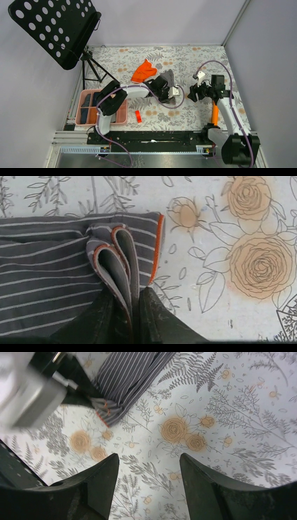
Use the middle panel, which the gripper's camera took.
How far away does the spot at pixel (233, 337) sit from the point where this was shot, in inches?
6.5 in.
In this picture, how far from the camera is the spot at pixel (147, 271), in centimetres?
15.3 cm.
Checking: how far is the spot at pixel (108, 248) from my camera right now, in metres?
0.127 m.
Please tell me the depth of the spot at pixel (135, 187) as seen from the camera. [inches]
6.1 in.
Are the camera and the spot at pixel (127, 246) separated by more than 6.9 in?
No.
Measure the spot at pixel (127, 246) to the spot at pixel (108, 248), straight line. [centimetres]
1.3 cm.
